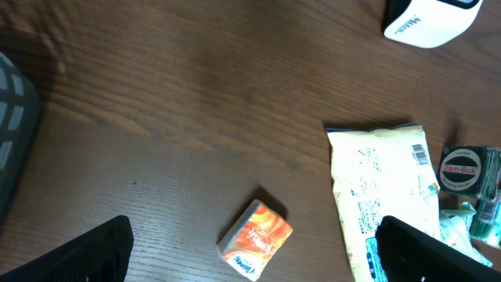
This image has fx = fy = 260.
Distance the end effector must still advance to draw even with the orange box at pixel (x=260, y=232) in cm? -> 13.4
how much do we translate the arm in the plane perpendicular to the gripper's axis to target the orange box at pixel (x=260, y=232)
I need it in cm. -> right by 0.9; down by 13.8
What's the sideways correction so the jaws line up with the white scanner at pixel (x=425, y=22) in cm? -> right by 20.7
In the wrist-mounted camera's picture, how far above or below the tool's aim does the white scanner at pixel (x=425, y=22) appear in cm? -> up by 6.8
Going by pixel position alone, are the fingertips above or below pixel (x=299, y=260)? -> above
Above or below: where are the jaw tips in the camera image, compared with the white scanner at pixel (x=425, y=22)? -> below
